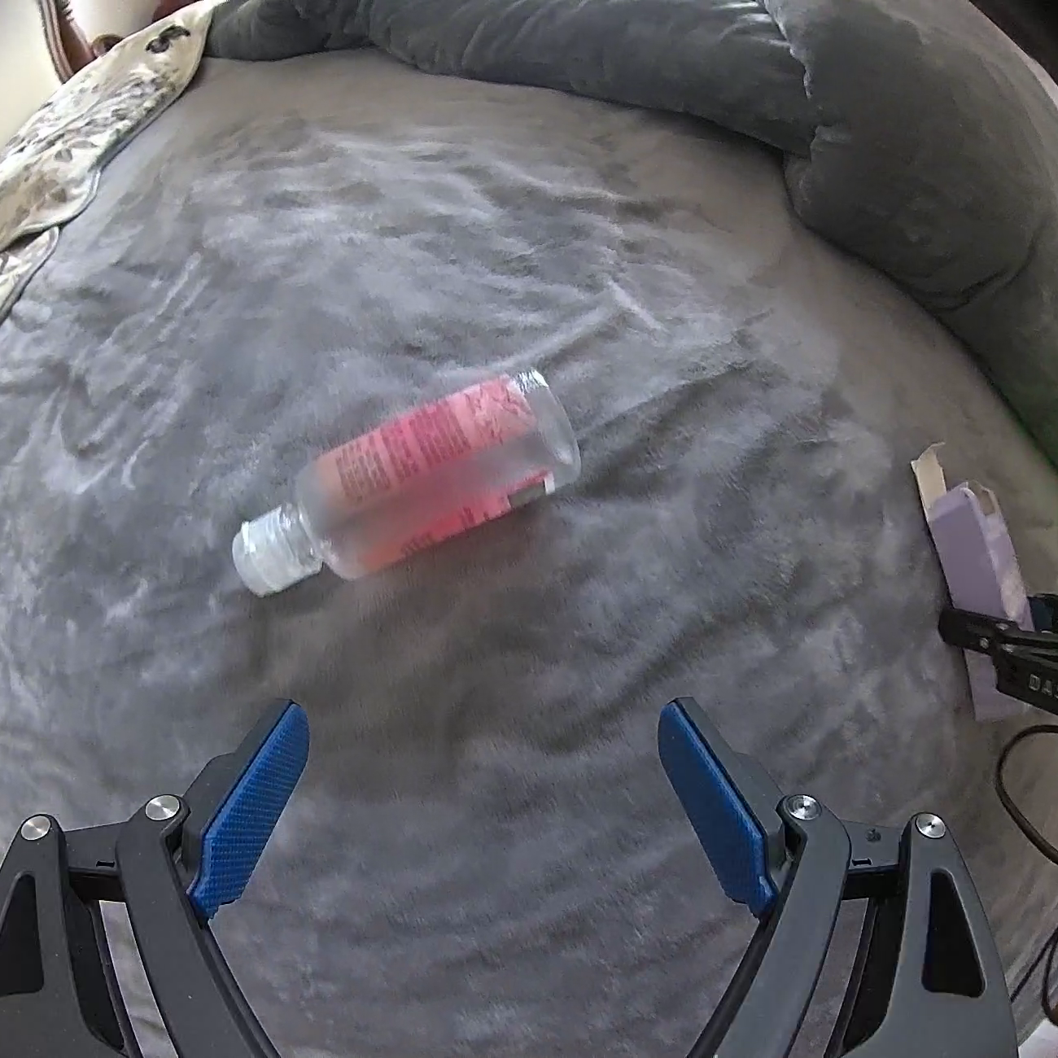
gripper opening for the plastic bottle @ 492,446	43 mm
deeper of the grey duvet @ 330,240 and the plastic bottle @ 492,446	the grey duvet
